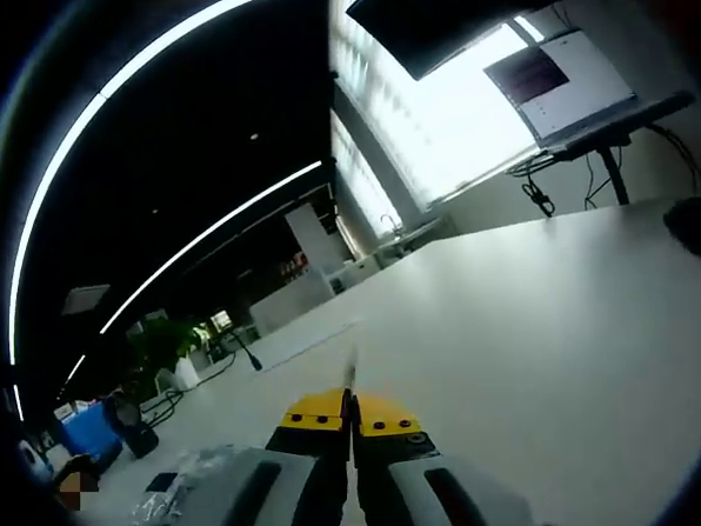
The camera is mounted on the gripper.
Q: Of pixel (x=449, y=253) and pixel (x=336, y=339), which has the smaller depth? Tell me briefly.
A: Pixel (x=336, y=339) is the nearer one.
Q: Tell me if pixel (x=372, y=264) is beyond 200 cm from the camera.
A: yes
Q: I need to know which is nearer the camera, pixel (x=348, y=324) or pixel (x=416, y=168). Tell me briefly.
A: It's pixel (x=348, y=324).
